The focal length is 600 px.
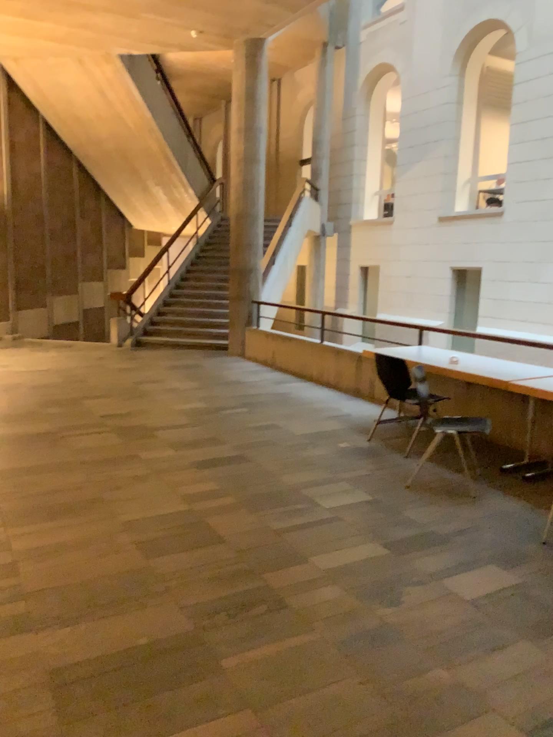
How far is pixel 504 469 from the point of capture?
466cm

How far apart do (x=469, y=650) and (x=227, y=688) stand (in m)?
1.00

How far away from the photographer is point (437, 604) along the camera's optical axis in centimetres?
280

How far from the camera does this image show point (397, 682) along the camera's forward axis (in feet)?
7.46

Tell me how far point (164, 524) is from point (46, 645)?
46.4 inches

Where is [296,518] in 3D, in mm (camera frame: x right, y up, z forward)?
(116, -932, 3709)

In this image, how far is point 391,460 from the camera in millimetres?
4824

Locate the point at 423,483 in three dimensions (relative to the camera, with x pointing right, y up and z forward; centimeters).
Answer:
(104, -84, 433)

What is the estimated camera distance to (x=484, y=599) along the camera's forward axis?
285 cm

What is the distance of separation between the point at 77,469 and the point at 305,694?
2.71 metres

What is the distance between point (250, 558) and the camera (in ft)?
10.5

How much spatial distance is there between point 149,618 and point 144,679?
39 centimetres

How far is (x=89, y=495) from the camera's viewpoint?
394 cm

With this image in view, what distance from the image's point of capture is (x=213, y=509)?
379 cm

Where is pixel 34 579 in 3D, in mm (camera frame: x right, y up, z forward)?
(-1173, -1025, 2916)

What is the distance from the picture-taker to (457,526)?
12.0 feet
